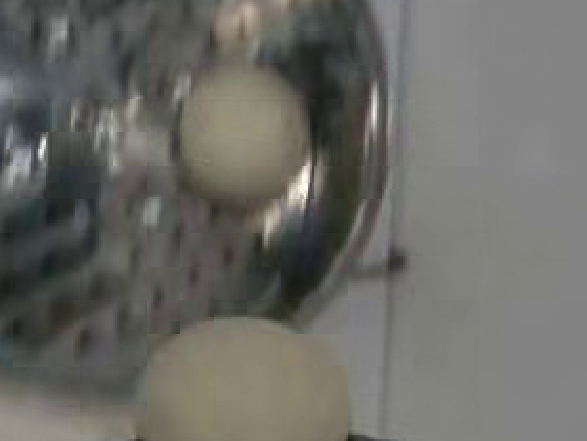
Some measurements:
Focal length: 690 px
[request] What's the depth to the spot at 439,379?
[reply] 57.9 centimetres
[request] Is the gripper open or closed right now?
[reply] I can't tell, because its jaws aren't clearly visible in this view.
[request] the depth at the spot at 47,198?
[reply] 35.1 centimetres
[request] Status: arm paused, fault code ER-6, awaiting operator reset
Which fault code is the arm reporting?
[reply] ER-6
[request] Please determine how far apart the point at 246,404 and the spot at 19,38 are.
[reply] 24.8 centimetres
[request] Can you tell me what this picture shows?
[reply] It is a blurry close-up of a shiny metal dish with a pale round item in it, another pale rounded shape at the bottom edge, and a plain grey surface on the right.
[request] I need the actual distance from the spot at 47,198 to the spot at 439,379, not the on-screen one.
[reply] 36.6 centimetres
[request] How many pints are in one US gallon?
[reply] 8 pints
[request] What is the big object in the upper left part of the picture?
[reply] It is a shiny, round metal dish that appears to have small holes in it.
